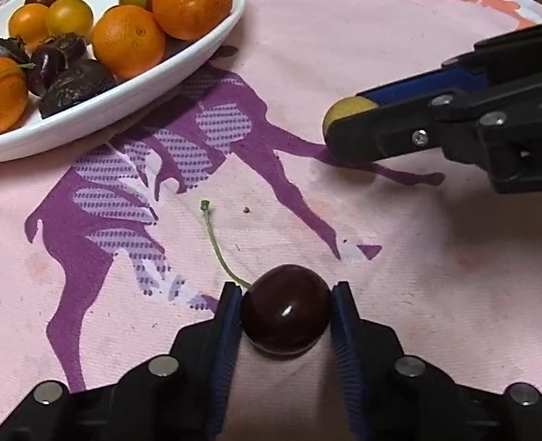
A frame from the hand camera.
Distance of pixel (515, 155) from the lens? Report lengths in cm.
=> 7.1
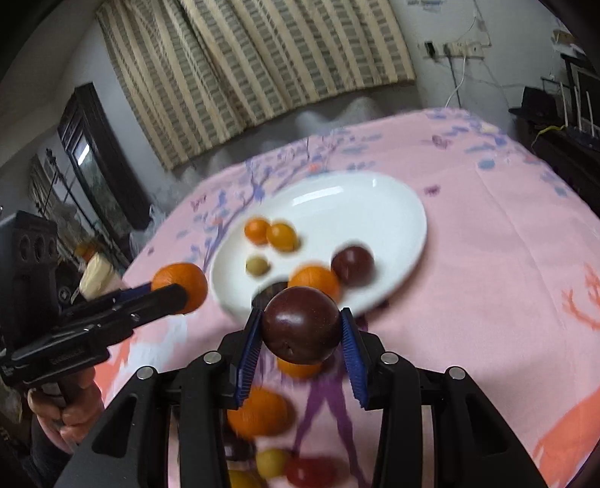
Distance of pixel (124, 291) from the lens? Report lengths in cm.
=> 15.5
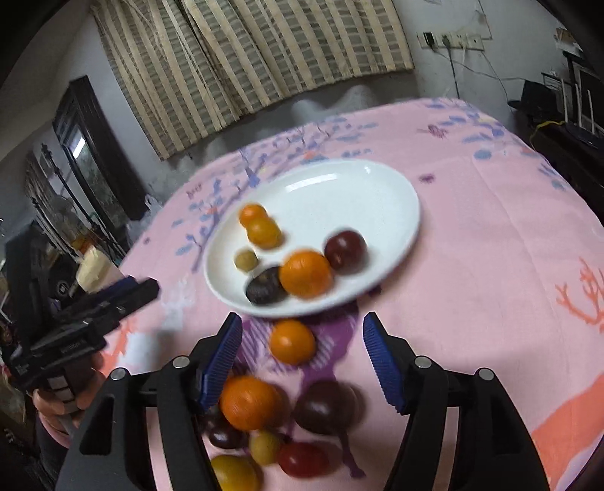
Distance of pixel (130, 202) from the lens? Report lengths in cm.
=> 128.4
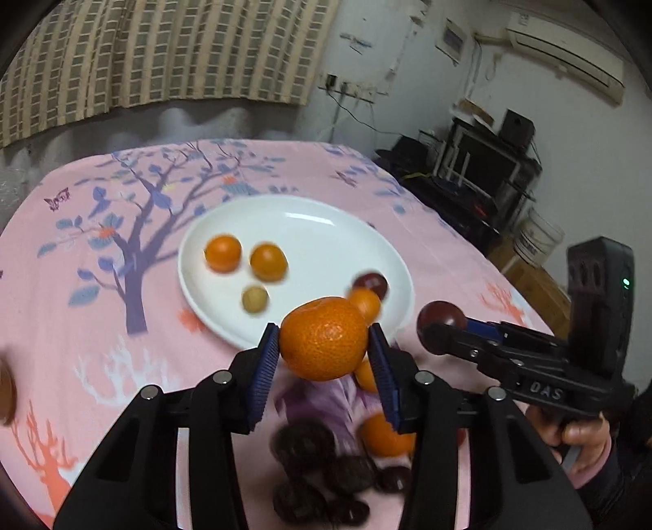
Distance of pixel (390, 105) from the lens? Report lengths in cm.
=> 114.5
